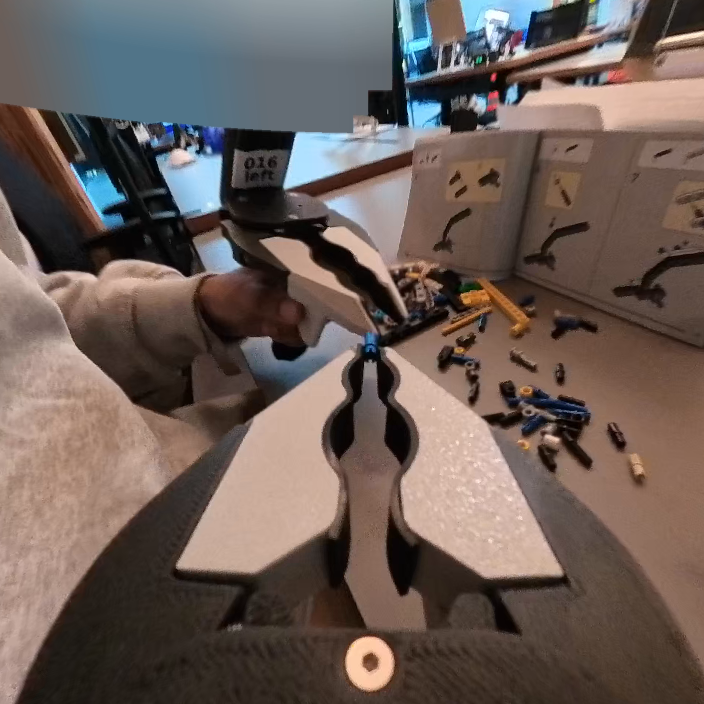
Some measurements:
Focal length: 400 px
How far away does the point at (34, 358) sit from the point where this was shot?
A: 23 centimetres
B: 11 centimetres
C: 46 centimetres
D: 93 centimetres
A
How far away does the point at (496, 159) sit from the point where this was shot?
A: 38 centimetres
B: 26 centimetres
A
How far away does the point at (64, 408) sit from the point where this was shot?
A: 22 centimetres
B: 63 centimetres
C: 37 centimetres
A
